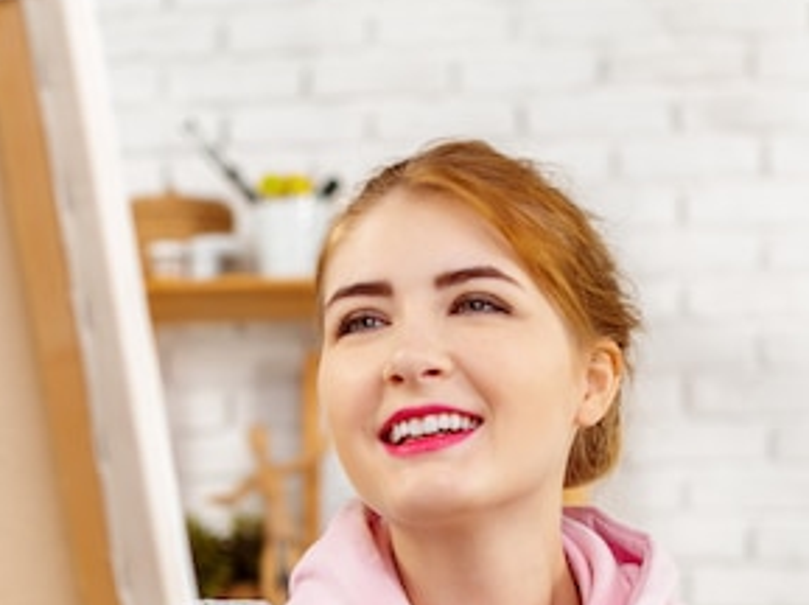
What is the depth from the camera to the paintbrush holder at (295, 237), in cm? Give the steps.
Opposite edges: (291, 196), (291, 280)
Actual span across the view: about 14.5 cm
Apparent span = 280 - 196 = 84 px
Focal length: about 1790 px
Distance = focal length * actual span / apparent span = 1790 * 14.5 / 84 = 309.0 cm
